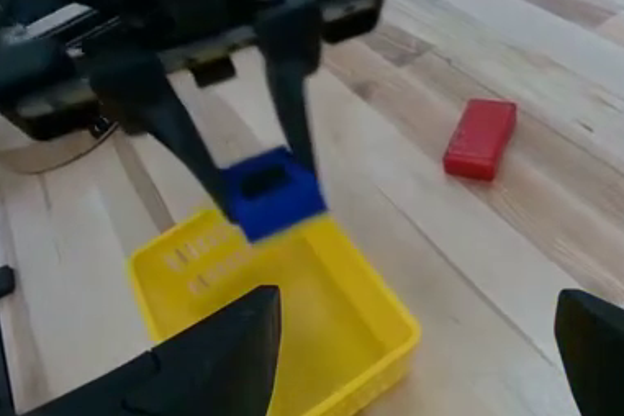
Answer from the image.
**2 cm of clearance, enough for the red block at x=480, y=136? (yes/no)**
No

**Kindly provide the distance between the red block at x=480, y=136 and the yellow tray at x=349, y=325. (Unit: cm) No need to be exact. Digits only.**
16

